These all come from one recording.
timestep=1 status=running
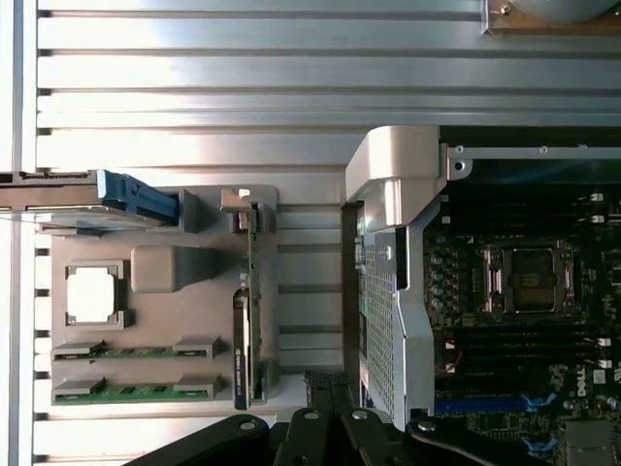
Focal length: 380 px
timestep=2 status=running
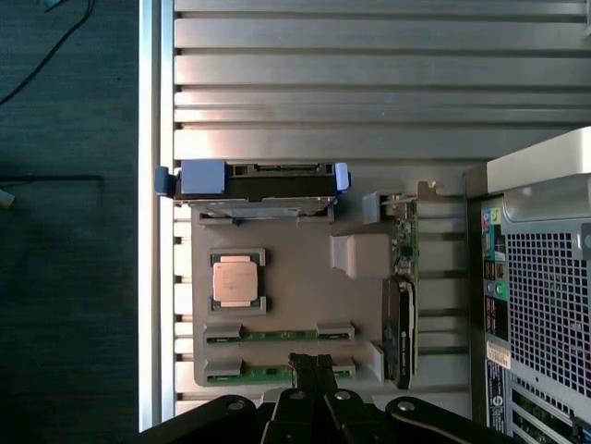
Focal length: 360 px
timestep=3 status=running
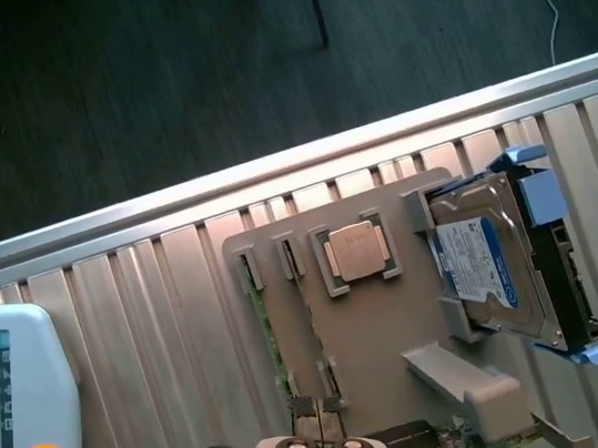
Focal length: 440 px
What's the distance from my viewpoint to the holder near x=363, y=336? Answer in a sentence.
Relative to the camera, the holder near x=363, y=336 sits at a depth of 14.4 inches.
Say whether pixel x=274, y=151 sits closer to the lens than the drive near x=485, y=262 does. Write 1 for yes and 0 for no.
0
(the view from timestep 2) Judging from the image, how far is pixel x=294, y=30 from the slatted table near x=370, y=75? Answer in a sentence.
The distance of pixel x=294, y=30 from the slatted table near x=370, y=75 is about 3.8 inches.
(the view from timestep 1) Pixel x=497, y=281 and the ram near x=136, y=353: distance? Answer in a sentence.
From pixel x=497, y=281 to the ram near x=136, y=353 it is 13.5 inches.
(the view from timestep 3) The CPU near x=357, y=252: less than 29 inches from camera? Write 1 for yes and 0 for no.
1
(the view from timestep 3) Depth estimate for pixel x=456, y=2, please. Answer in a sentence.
Pixel x=456, y=2 lies at roughly 51.1 inches from the camera.
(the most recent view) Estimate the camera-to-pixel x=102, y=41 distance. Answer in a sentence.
The camera is separated from pixel x=102, y=41 by 48.3 inches.
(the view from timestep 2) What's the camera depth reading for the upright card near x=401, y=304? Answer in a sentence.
Along the camera's viewing axis, the upright card near x=401, y=304 is 11.8 inches out.
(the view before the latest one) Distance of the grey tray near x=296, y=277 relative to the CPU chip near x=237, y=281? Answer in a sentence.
The segment joining the CPU chip near x=237, y=281 and the grey tray near x=296, y=277 has a length of 2.3 inches.
